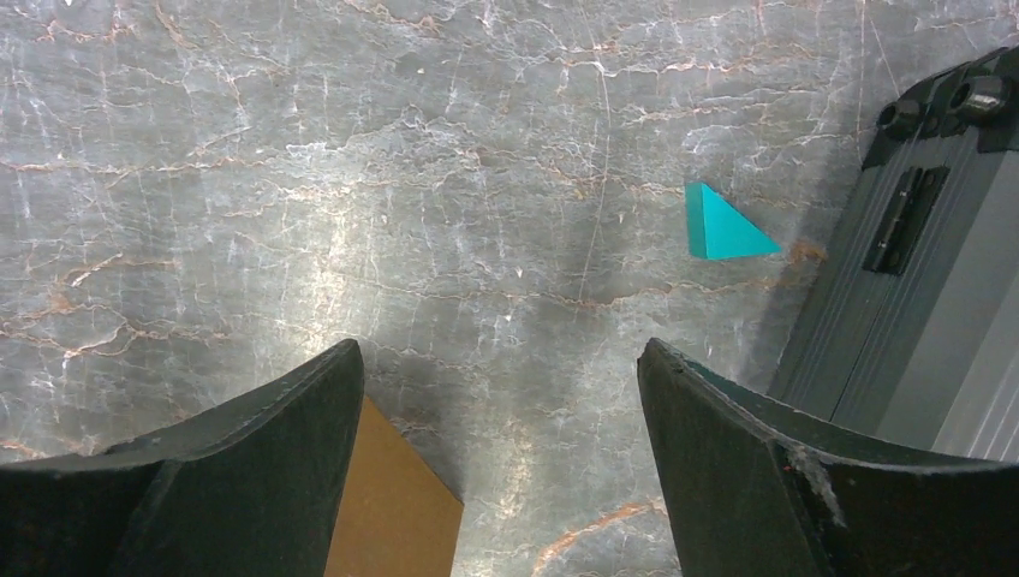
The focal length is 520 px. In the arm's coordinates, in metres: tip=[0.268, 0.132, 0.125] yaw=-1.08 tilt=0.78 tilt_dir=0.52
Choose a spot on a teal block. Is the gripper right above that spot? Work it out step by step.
Teal block: at (727, 237)
Where the gripper would land: (510, 298)
Error right in the picture ≈ 0.098 m
Error up in the picture ≈ 0.031 m
Picture right, in the arm's axes = (cos(yaw), sin(yaw)) = (cos(-1.08), sin(-1.08)) = (0.471, -0.882)
Picture up, in the arm's axes = (-sin(yaw), cos(yaw)) = (0.882, 0.471)
Move = error right · picture right + error up · picture up = 0.098 · (0.471, -0.882) + 0.031 · (0.882, 0.471) = (0.073, -0.072) m
Goal = tip + move = (0.268, 0.132) + (0.073, -0.072) = (0.341, 0.060) m
Length of the move = √(0.073² + (-0.072)²) = 0.103 m
Lined up (within 0.02 m)? 0.103 ≥ 0.02, so no
